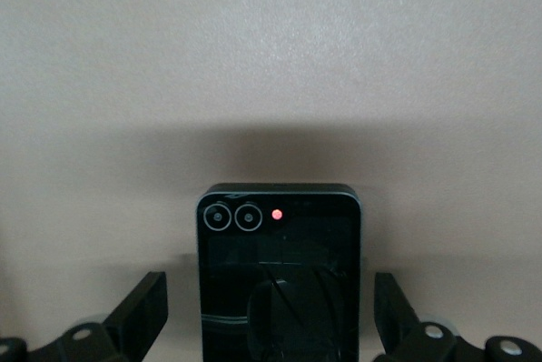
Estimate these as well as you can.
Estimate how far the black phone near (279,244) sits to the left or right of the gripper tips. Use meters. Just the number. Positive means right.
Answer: 0.005
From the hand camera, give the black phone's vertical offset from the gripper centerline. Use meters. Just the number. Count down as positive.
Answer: -0.025
